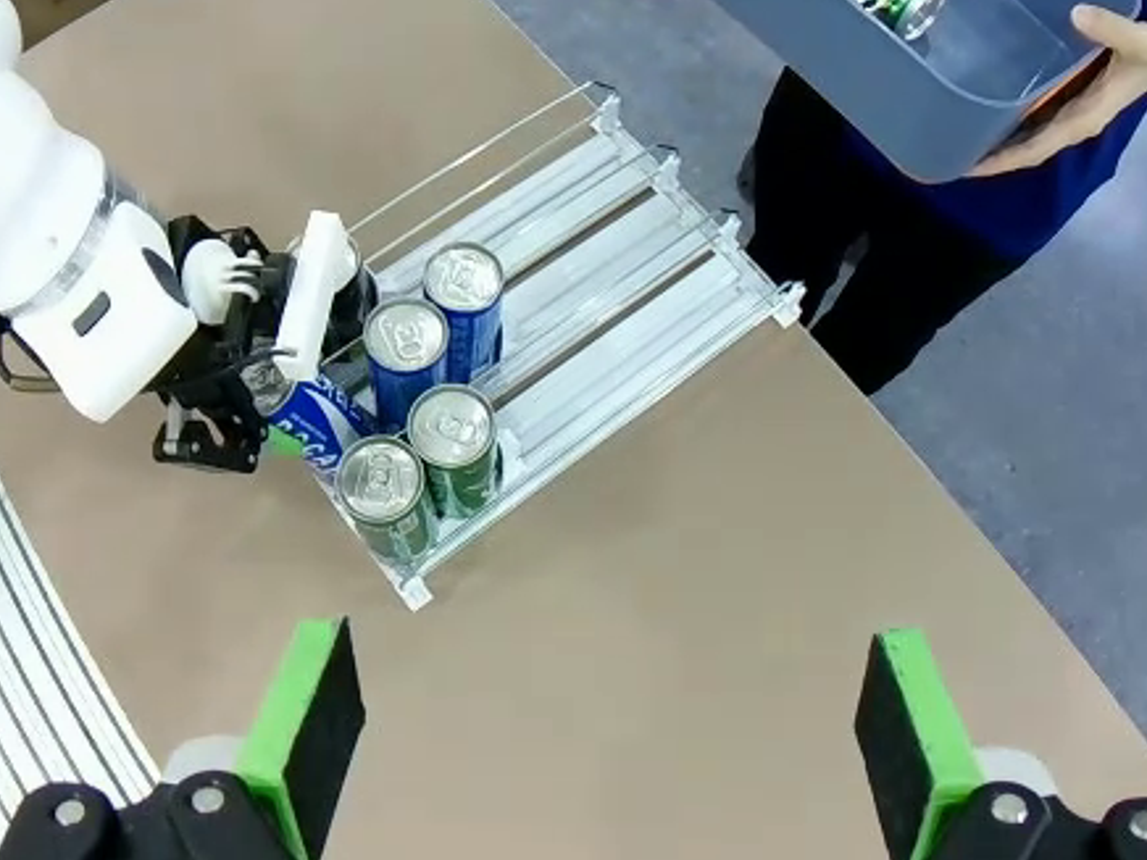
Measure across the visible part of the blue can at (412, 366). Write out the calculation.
Real span ≈ 4.7 cm
Edge pixels: (369, 366), (445, 366)
Apparent span = 445 − 369 = 76 px
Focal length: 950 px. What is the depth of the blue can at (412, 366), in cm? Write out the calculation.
Depth = focal length × real span ÷ apparent span = 950 × 4.7 ÷ 76 = 58.8 cm
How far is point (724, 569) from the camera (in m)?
0.668
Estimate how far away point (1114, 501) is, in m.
1.708
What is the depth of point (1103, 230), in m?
1.927
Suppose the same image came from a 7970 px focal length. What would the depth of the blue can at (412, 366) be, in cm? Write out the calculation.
Depth = focal length × real span ÷ apparent span = 7970 × 4.7 ÷ 76 = 492.9 cm
